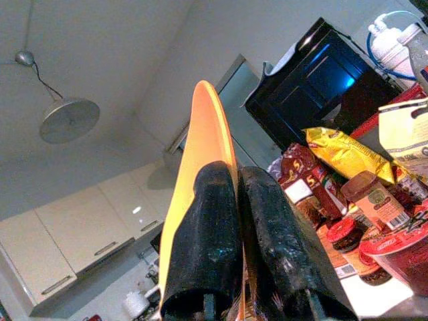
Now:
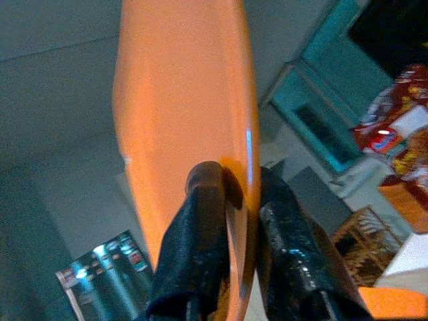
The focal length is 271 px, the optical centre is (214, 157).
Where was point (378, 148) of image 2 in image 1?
hidden
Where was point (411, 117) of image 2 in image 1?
[296, 187]
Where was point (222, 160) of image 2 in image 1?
moved
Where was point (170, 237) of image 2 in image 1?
on the gripper
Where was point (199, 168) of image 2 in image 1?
on the gripper
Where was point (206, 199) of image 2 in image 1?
on the gripper
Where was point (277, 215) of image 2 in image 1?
on the gripper
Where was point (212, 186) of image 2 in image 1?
on the gripper
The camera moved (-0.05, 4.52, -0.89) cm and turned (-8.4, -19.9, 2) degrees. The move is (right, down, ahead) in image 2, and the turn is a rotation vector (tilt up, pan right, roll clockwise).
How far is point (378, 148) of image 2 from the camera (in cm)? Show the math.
In image 1: hidden, so can't triangulate
Depth ≈ 51.7 cm
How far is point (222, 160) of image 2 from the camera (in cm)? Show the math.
In image 1: it moved, so can't triangulate
Depth ≈ 9.8 cm
